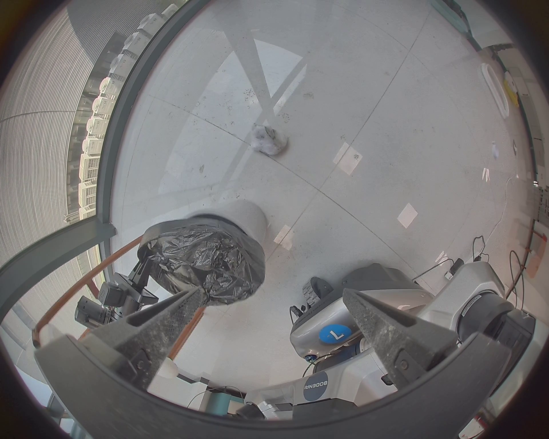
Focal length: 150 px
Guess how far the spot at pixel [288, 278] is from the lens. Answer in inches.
23.8 inches
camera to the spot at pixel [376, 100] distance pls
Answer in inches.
14.1 inches
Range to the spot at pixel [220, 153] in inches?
18.4 inches
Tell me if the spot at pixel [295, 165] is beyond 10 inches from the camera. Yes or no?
yes
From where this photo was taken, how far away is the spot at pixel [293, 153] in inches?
17.8 inches
